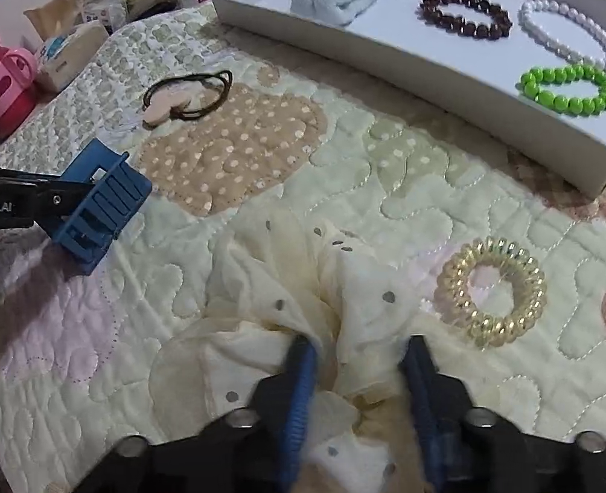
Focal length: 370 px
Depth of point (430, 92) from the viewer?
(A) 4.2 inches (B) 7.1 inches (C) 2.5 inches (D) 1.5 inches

(B)

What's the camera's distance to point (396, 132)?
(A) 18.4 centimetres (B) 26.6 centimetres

(A)

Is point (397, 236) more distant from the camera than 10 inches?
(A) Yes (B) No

(B)

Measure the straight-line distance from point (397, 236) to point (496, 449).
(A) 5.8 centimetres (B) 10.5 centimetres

(B)

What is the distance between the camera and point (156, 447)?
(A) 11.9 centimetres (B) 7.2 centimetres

(B)

